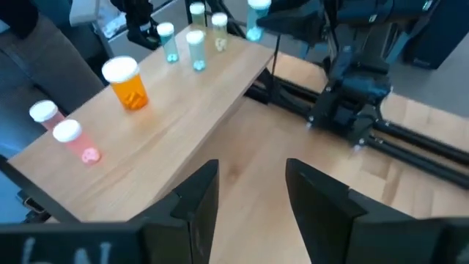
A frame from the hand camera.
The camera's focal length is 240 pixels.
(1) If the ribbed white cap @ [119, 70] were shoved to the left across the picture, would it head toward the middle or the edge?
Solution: the edge
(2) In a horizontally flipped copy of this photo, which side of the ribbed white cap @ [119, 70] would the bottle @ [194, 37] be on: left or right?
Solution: left
